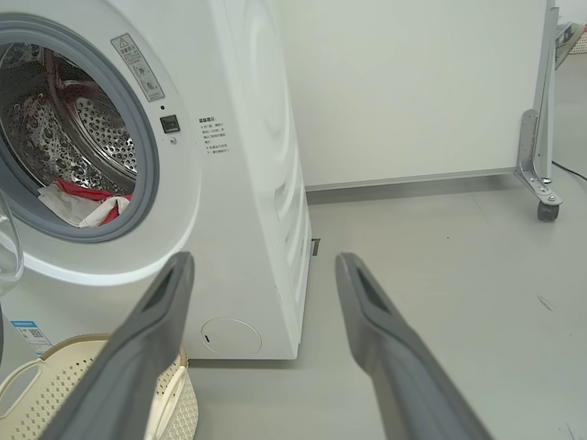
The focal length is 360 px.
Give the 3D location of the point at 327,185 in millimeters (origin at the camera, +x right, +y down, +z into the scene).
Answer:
(97, -101, 1115)

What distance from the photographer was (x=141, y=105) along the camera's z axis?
1.511 feet

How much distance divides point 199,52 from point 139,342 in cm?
41.0

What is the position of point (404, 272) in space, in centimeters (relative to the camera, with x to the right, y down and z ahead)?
(25.2, 12.0, 85.4)

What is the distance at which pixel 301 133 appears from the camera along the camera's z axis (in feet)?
3.42

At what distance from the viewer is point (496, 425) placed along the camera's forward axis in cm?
51.5

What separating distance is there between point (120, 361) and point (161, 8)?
16.91 inches

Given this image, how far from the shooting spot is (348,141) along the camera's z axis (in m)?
1.05

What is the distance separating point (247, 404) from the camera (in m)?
0.59

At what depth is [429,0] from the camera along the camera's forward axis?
0.89 m

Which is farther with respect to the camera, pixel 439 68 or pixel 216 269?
pixel 439 68

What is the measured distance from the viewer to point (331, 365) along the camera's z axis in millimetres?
648

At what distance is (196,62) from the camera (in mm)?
420

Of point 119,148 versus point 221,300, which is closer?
point 221,300

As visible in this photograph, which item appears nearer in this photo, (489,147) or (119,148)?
(119,148)

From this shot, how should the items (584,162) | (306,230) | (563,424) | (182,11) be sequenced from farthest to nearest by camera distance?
(584,162) > (306,230) > (563,424) > (182,11)

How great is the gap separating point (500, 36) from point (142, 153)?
86.9cm

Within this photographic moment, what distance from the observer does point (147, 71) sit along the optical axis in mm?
439

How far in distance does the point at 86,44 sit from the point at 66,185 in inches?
12.04

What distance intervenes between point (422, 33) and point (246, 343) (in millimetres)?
812

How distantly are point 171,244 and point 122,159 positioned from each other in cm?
32.2

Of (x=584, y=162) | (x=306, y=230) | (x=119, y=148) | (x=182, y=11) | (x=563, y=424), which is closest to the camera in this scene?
(x=182, y=11)

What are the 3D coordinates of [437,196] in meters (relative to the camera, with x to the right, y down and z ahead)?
(0.424, -0.066, 1.148)
